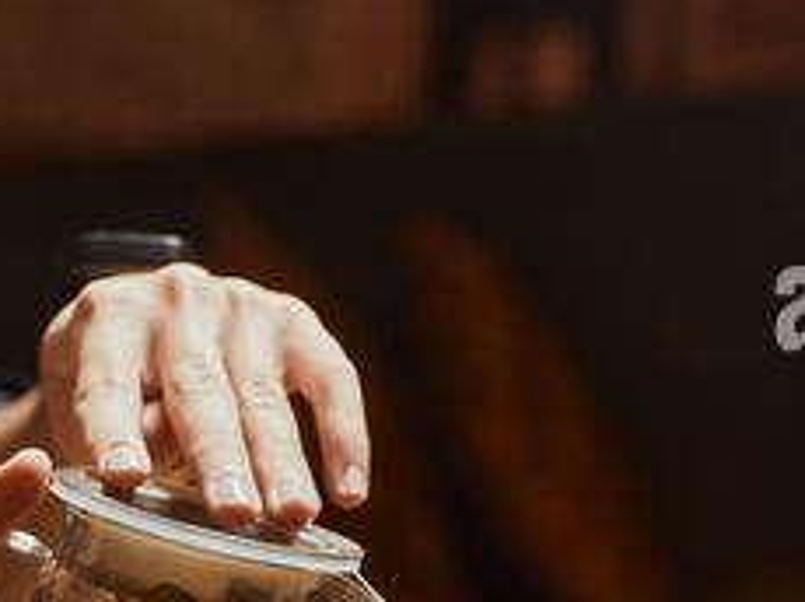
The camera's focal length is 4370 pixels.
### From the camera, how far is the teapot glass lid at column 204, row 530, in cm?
121.7 cm

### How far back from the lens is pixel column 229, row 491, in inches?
50.7 in

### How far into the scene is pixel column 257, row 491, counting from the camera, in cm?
131.4 cm

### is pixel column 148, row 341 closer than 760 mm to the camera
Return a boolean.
false

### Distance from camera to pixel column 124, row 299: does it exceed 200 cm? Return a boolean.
false

